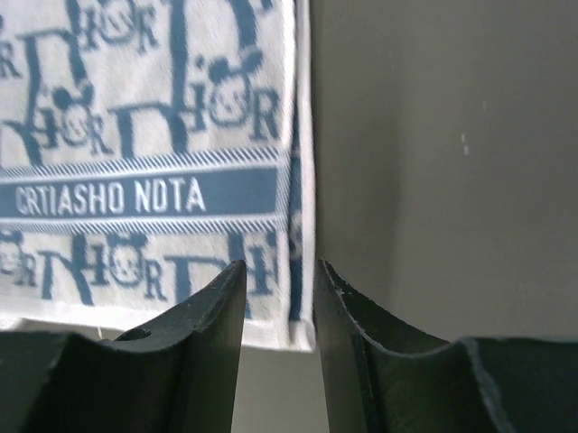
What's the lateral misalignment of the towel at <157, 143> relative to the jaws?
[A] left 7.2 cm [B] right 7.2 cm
A

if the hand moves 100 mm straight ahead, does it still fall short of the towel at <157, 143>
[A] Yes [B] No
B

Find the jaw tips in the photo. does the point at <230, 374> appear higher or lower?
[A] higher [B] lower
B

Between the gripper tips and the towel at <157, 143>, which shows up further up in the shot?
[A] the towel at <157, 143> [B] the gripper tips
A

